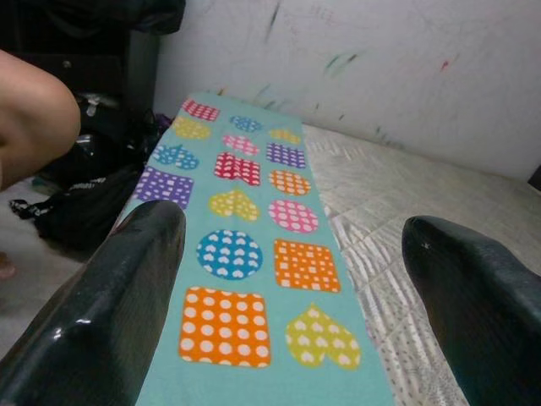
Range to the blanket seen at 246,255?
688 mm
What's the distance between pixel 215,312 and the blanket seen at 246,255?
158 mm
What's the distance to pixel 279,13 from the camera position?
1282 mm
